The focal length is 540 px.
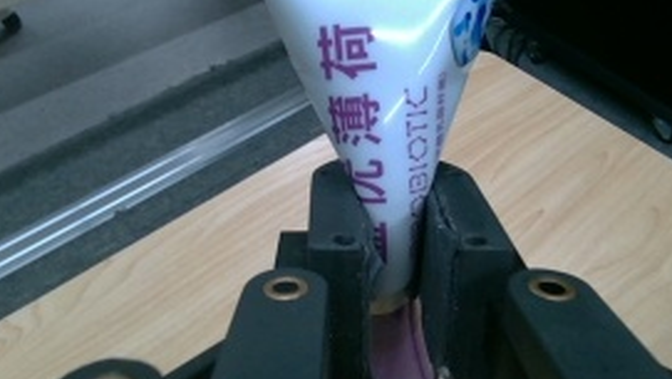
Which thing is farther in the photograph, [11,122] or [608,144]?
[11,122]

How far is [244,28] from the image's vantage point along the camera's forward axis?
1.630 m

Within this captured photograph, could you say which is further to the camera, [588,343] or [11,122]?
[11,122]

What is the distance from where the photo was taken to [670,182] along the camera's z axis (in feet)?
1.509

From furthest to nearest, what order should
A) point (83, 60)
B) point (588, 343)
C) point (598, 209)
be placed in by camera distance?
point (83, 60) > point (598, 209) > point (588, 343)

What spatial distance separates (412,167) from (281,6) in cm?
3.2

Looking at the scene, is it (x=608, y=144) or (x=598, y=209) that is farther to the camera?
(x=608, y=144)

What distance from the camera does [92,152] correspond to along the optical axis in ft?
4.240

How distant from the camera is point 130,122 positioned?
4.461 ft

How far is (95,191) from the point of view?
1.213 metres

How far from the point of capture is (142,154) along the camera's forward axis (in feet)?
4.243

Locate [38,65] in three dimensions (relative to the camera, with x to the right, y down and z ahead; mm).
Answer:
(-842, -351, 1500)

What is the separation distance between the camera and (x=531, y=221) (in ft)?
1.418

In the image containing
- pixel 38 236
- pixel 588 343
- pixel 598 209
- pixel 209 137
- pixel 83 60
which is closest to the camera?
pixel 588 343

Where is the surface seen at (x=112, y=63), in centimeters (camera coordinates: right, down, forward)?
(-63.3, -35.9, 150.8)

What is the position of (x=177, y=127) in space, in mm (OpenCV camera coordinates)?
(-401, -157, 1352)

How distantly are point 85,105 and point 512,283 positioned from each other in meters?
1.506

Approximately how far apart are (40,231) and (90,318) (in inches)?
34.88

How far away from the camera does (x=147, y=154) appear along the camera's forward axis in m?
1.294

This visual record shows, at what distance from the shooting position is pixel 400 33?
0.075m

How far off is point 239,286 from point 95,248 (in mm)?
879

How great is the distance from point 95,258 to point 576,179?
3.252 feet

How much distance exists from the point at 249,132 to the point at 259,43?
0.383 meters
